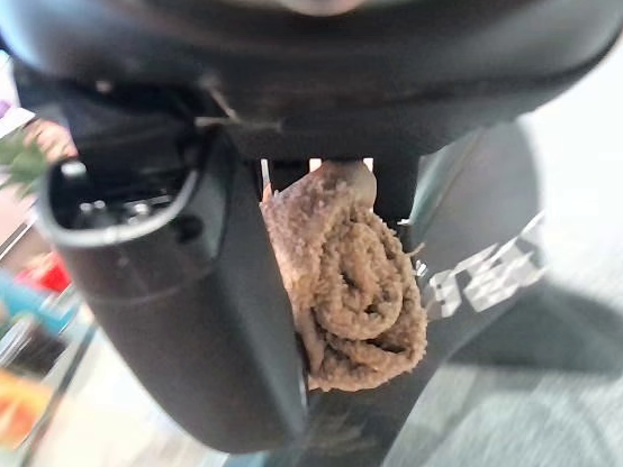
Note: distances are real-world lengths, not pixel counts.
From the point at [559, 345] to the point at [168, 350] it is 128mm.
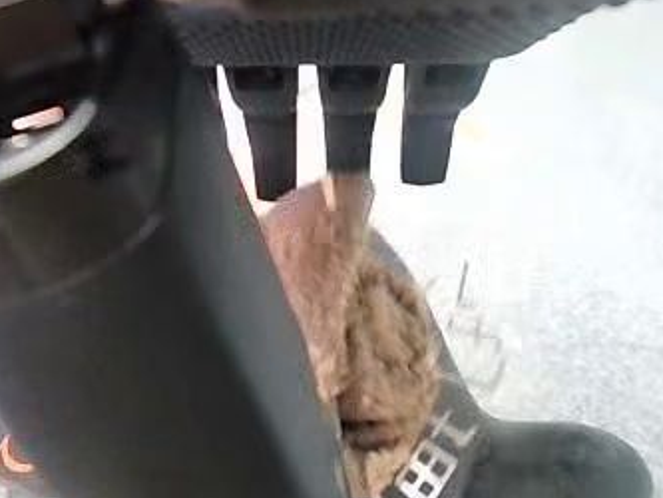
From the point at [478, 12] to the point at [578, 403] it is 515mm.
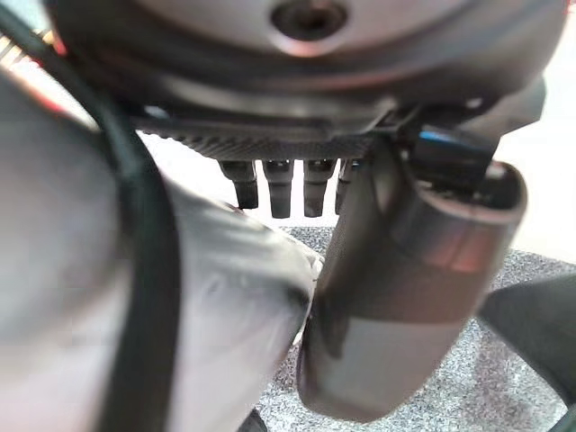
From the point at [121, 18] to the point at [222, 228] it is 49mm.
